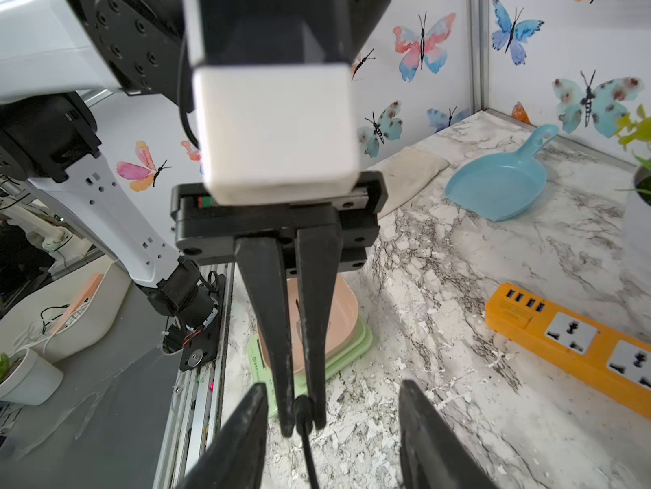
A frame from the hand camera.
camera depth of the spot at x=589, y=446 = 10 inches
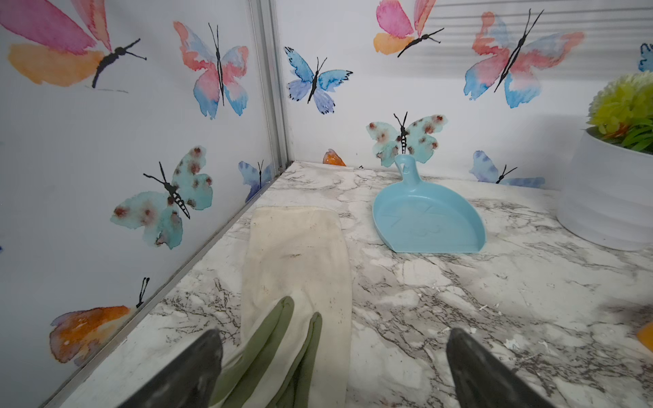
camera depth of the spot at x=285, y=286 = 8 inches
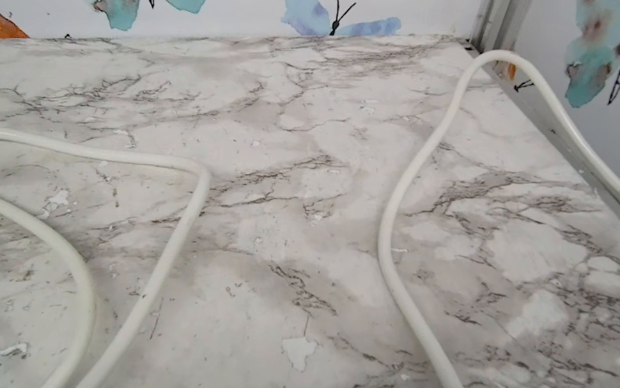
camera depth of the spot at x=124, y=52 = 15 inches
